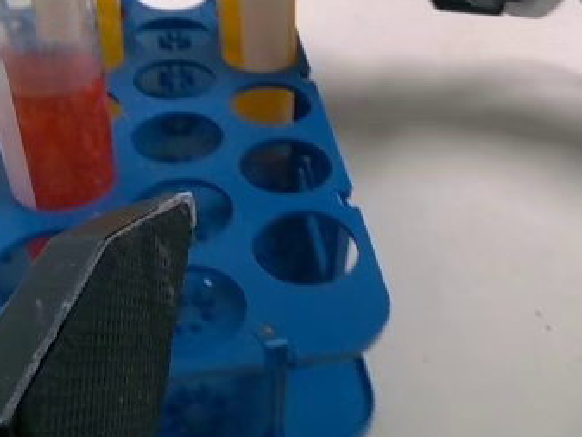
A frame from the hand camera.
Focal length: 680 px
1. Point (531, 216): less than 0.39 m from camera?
yep
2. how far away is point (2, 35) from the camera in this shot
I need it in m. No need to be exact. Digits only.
0.16
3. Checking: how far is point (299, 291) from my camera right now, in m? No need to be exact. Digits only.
0.17
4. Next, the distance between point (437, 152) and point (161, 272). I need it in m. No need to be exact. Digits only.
0.22
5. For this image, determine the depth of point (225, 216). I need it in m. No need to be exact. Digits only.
0.20
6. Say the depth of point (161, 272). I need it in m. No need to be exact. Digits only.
0.09
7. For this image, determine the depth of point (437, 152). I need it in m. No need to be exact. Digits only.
0.29
